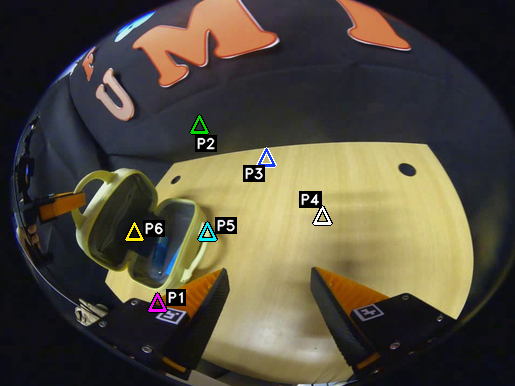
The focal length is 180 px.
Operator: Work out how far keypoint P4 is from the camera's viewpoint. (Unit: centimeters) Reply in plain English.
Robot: Roughly 36.3cm from the viewpoint.
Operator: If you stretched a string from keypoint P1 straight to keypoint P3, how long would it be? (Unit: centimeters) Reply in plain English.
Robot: That's roughly 55.1cm.
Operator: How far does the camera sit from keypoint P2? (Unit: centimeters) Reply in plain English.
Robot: Its depth is about 52.1cm.
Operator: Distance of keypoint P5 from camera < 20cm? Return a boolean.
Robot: False
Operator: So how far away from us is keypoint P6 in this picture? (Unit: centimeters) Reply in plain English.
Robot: Maybe 40.5cm.
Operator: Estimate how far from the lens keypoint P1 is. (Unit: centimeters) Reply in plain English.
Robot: It's roughly 8.0cm from the lens.
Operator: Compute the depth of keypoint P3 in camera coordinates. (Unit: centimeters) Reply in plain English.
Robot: Roughly 57.5cm.
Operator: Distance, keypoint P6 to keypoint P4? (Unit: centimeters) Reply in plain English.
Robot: Straight line: 51.7cm.
